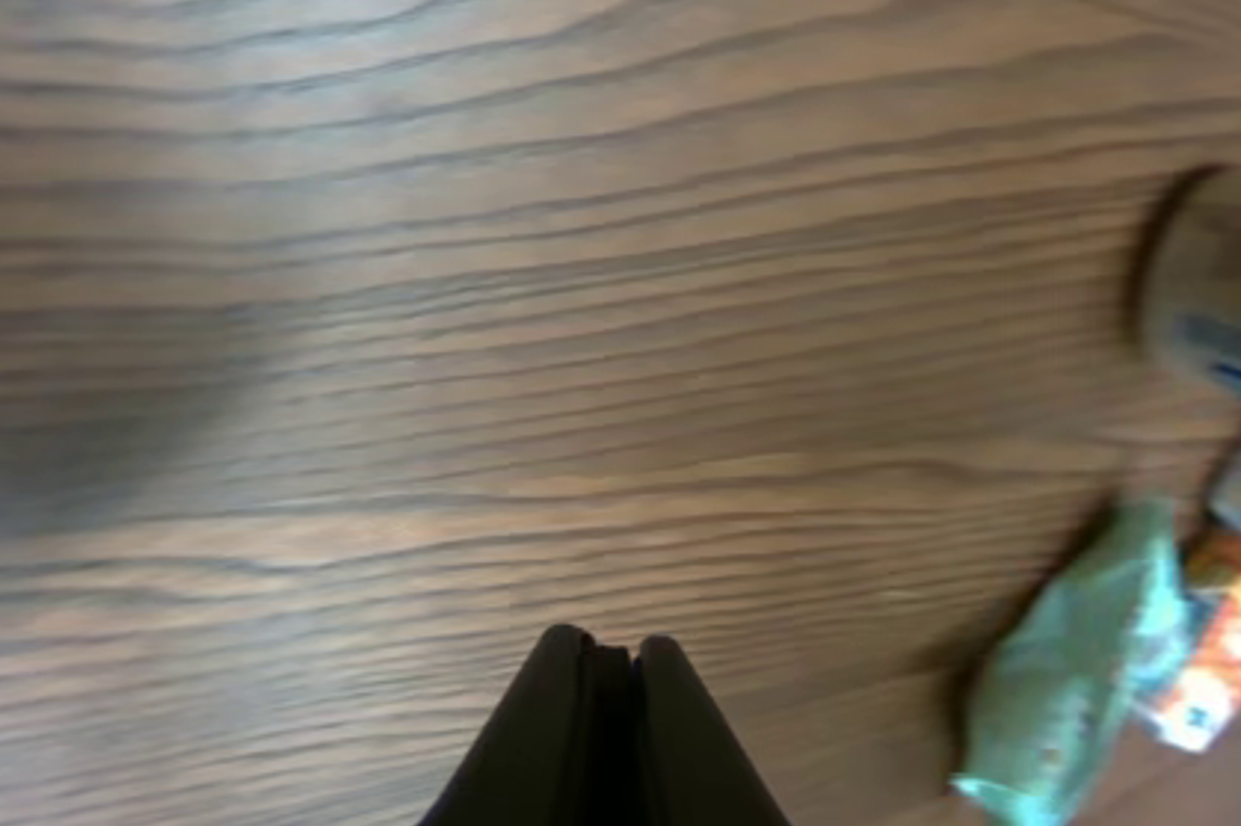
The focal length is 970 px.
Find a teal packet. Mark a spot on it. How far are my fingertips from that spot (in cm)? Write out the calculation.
Where the fingertips would meet: pixel (598, 677), depth ~ 9.5 cm
Teal packet: pixel (1094, 646), depth ~ 30.6 cm
Ahead = object depth - fingertip depth = 30.6 - 9.5 = 21.1 cm
Right of the fingertips ~ 15.6 cm
Down from the fingertips ~ 6.5 cm
Straight-line distance = sqrt(ahead**2 + right**2 + down**2) = sqrt(21.1**2 + 15.6**2 + 6.5**2) = 27.0 cm
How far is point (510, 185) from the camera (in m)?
0.182
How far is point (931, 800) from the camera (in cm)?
33.8
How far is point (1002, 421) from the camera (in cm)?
28.2
